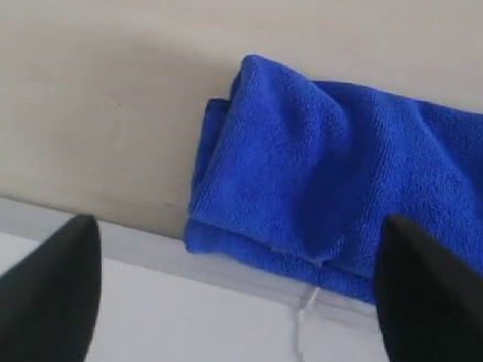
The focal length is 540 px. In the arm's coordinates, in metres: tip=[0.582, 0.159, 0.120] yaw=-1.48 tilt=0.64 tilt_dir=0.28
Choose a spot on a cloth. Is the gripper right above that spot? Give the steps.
Cloth: pixel (306, 163)
Spot straight below the gripper: (271, 255)
Gap right in the image ~ 0.014 m
Gap up in the image ~ 0.035 m
Image right, in the arm's axes = (cos(yaw), sin(yaw)) = (cos(-1.48), sin(-1.48)) = (0.091, -0.996)
Image up, in the arm's axes = (-sin(yaw), cos(yaw)) = (0.996, 0.091)
Move = gap right * image right + gap up * image up = 0.014 * (0.091, -0.996) + 0.035 * (0.996, 0.091) = (0.036, -0.011) m
New position = tip + move = (0.582, 0.159) + (0.036, -0.011) = (0.618, 0.148) m
Distance to move = sqrt(0.036**2 + (-0.011)**2) = 0.038 m
Lined up (within 0.02 m)? 0.038 >= 0.02, so no
